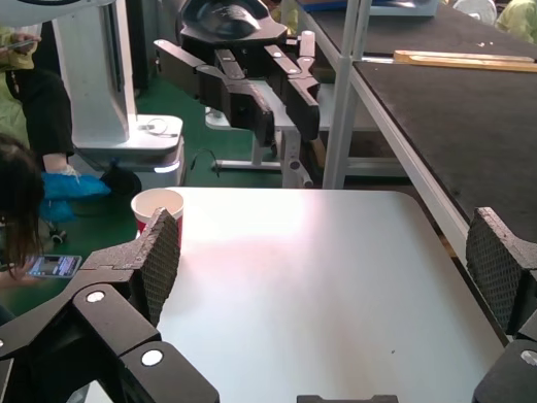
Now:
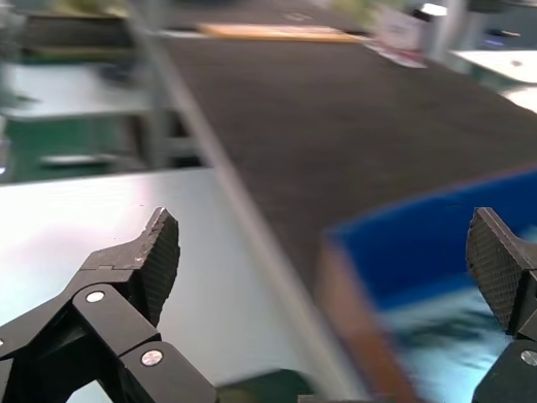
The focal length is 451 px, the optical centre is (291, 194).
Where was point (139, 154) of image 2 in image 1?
[306, 166]
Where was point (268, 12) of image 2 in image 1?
[454, 38]
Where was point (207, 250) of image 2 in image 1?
[396, 273]
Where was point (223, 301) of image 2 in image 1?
[414, 326]
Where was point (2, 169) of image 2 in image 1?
[177, 165]
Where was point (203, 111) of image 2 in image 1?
[411, 138]
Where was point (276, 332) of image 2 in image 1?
[471, 368]
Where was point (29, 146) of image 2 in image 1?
[202, 149]
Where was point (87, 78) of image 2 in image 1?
[272, 93]
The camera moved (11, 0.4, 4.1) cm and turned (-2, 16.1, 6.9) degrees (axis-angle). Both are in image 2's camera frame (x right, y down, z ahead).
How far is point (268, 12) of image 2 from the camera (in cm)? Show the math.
Same point in image 1: (454, 38)
Lens distortion: small
Corrected for the turn = (454, 38) rotated by (2, -16.1, -6.9) degrees = (303, 19)
Shift in x = 303 - 268 = 35 px
Pixels from centre = 303 - 291 = 12 px
Depth = (focal length · move right - pixels from centre · move ahead) / shift = (451 · 11 - 12 · 4.1) / 35 = (4961 - 49.2) / 35 = 4911.8 / 35 = 140.3 cm
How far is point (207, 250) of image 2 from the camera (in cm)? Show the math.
Same point in image 1: (396, 273)
Lens distortion: small
Corrected for the turn = (396, 273) rotated by (2, -16.1, -6.9) degrees = (275, 250)
Shift in x = 275 - 207 = 68 px
Pixels from centre = 275 - 291 = -16 px
Depth = (focal length · move right - pixels from centre · move ahead) / shift = (451 · 11 - (-16) · 4.1) / 68 = (4961 - (-65.6)) / 68 = 5026.6 / 68 = 73.9 cm
